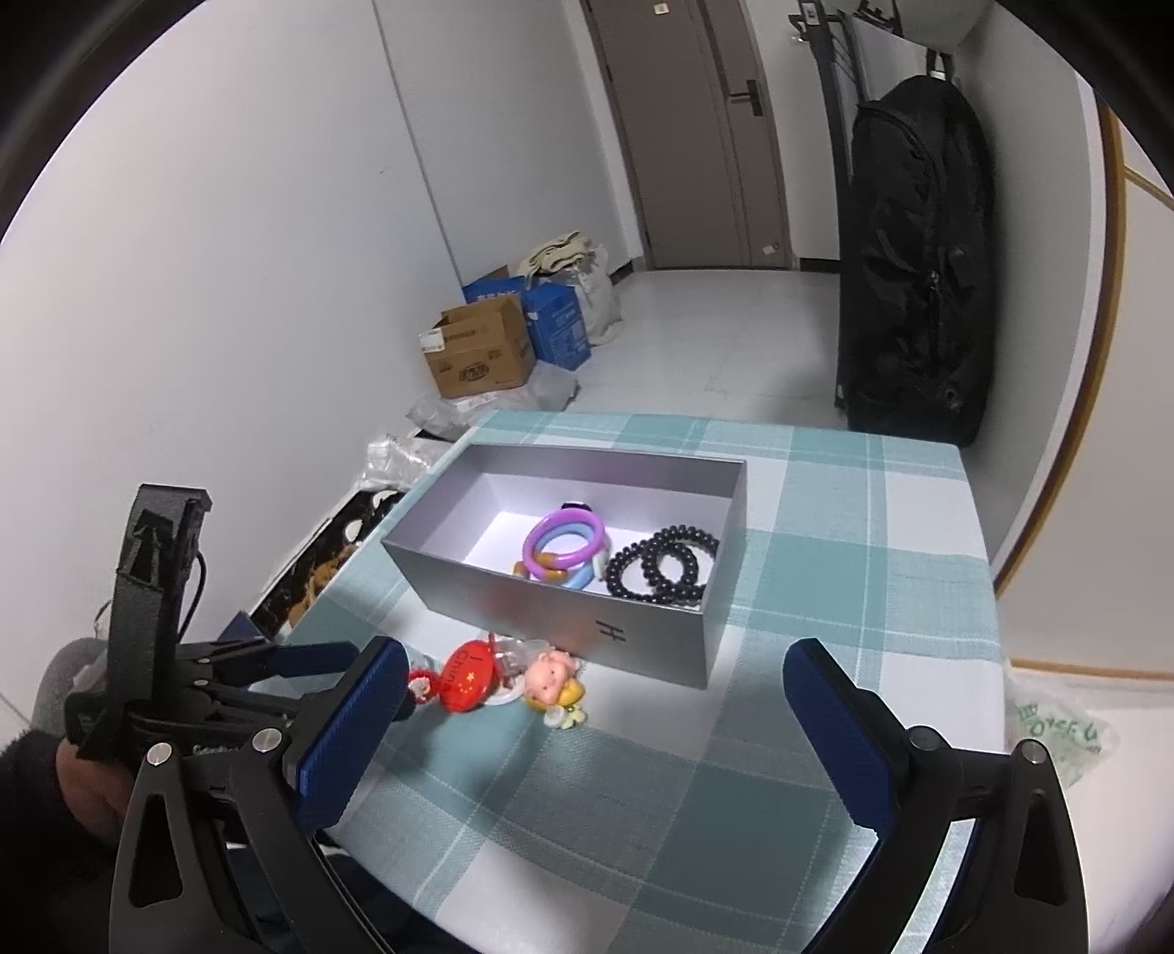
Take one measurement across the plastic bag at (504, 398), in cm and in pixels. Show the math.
Real size ~ 49.4 cm
Edges: (416, 423), (577, 378)
Size in pixels = sqrt((577 - 416)**2 + (423 - 378)**2) = 167 px
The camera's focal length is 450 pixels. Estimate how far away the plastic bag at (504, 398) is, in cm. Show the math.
Depth = focal length * real size / size in pixels = 450 * 49.4 / 167 = 133.1 cm
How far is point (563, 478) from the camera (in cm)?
28.4
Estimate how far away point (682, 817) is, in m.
0.155
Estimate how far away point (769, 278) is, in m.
1.970
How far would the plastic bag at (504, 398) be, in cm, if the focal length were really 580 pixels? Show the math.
Depth = focal length * real size / size in pixels = 580 * 49.4 / 167 = 171.6 cm
